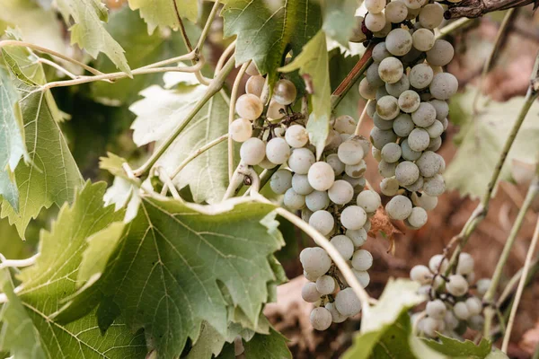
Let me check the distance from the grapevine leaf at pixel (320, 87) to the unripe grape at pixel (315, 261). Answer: roughly 81 millimeters
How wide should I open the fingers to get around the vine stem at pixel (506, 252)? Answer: roughly 5 millimeters
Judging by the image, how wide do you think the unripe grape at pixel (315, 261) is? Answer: roughly 15 millimeters
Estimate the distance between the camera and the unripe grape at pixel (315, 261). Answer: roughly 367 millimeters
